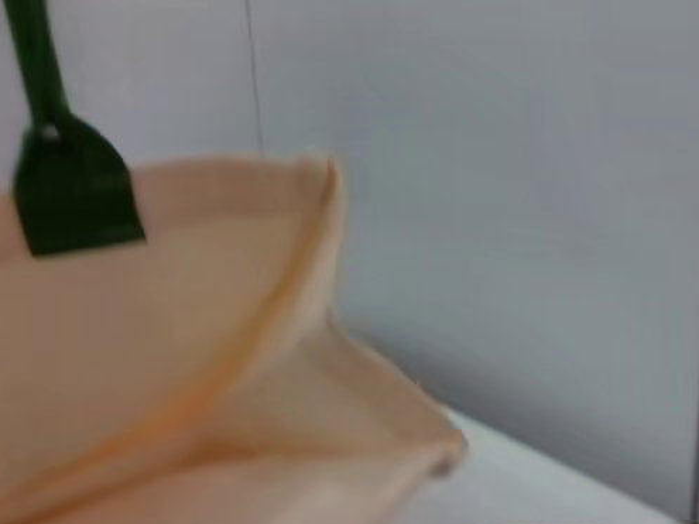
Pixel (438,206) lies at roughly 20 in from the camera.
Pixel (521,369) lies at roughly 20 in from the camera.
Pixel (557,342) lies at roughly 19 in from the camera.
